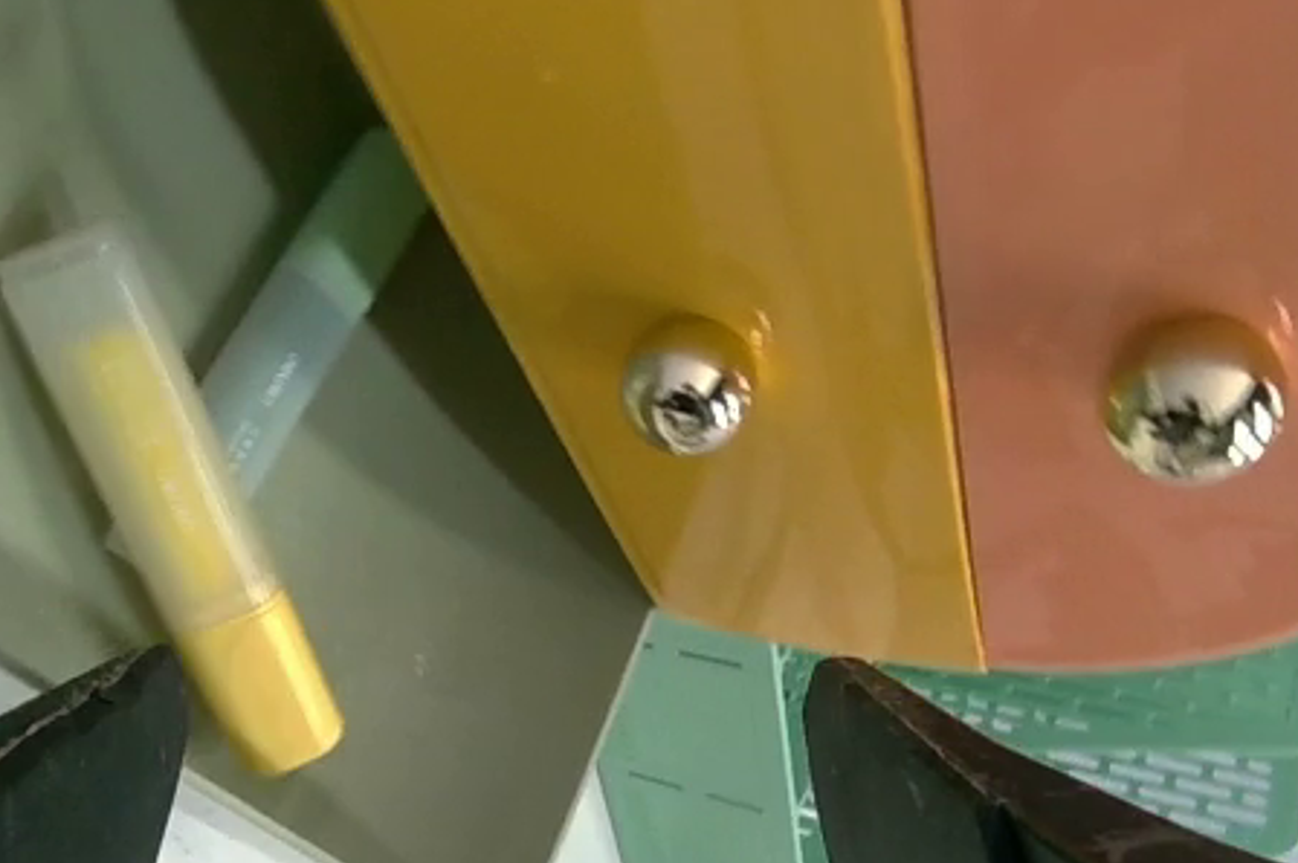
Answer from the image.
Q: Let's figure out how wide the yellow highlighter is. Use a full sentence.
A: The real-world width of the yellow highlighter is close to 22 millimetres.
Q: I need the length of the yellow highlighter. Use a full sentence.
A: The actual length of the yellow highlighter is close to 107 millimetres.
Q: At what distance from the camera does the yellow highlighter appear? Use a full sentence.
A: The camera is separated from the yellow highlighter by 190 millimetres.
